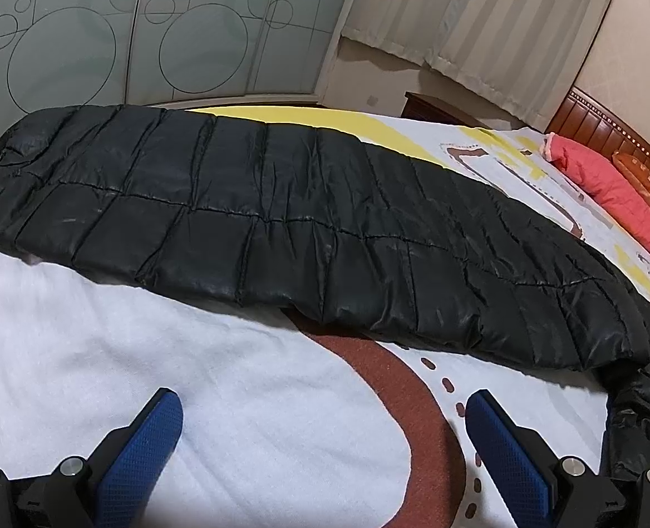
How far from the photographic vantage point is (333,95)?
2217 millimetres

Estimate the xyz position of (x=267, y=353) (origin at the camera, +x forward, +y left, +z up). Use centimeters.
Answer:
(12.2, 2.1, -3.3)

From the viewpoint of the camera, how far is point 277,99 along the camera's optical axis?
6.879 feet

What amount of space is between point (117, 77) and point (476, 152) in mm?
1606

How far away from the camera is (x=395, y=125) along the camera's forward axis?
44.0cm

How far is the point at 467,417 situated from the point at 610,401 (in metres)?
0.161

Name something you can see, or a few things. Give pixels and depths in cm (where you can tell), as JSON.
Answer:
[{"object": "patterned bedsheet", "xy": [47, 339], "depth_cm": 9.4}, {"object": "long black quilted puffer coat", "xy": [281, 227]}]

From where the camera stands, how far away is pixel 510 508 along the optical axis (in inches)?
2.52

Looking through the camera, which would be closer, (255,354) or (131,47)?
(255,354)

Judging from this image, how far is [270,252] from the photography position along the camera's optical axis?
146mm

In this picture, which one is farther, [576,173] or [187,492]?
[576,173]

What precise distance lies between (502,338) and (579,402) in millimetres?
82

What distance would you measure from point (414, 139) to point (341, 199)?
0.282m

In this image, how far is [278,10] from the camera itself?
1564mm

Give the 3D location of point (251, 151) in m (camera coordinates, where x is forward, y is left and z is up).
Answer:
(0.200, 0.045, 0.070)

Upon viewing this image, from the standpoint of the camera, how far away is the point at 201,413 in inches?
3.84

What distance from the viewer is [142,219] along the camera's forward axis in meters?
0.147

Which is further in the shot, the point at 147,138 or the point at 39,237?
the point at 147,138
